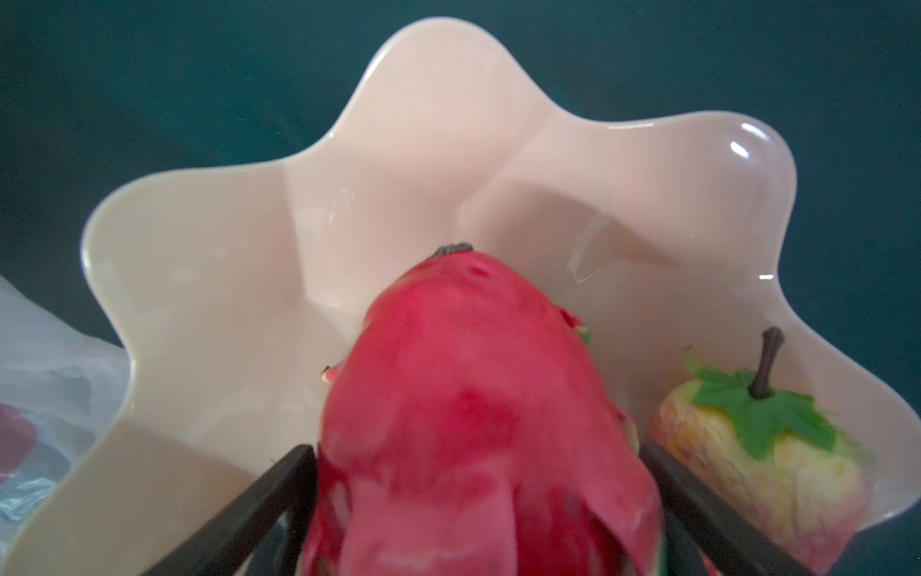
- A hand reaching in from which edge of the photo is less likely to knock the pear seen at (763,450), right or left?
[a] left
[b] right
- a
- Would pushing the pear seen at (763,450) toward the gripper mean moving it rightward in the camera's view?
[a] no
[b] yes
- a
